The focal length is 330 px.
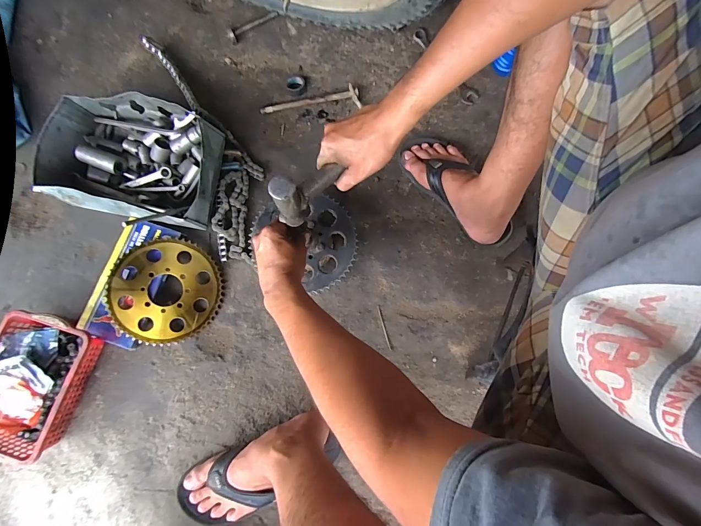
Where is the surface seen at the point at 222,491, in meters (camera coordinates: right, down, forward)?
(-0.204, 0.363, 0.527)

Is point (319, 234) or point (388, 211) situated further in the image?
point (388, 211)

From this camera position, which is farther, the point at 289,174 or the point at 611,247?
the point at 289,174

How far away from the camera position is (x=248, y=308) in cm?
67.2

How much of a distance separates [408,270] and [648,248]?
1.660ft

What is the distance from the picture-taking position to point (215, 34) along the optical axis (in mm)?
809

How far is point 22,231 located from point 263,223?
52.9cm

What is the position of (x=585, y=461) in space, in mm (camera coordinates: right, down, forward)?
(136, 115, 192)

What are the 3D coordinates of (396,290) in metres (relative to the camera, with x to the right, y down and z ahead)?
(0.096, 0.057, 0.682)

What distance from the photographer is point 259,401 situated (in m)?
0.63

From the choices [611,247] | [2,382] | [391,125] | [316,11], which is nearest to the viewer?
[611,247]

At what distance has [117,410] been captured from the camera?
24.50 inches

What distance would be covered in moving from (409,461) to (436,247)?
52.0 centimetres

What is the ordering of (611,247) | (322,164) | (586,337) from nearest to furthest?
(586,337)
(611,247)
(322,164)

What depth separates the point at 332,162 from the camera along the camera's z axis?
17.43 inches

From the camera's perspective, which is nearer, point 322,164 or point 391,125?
point 391,125

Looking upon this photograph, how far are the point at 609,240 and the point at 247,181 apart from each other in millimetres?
633

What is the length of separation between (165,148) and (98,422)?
54.3cm

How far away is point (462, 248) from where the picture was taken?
70.3cm

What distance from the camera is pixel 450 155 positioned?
0.69 m

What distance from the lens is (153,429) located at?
2.014 feet

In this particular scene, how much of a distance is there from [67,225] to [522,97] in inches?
34.31

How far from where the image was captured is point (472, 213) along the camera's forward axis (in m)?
0.62
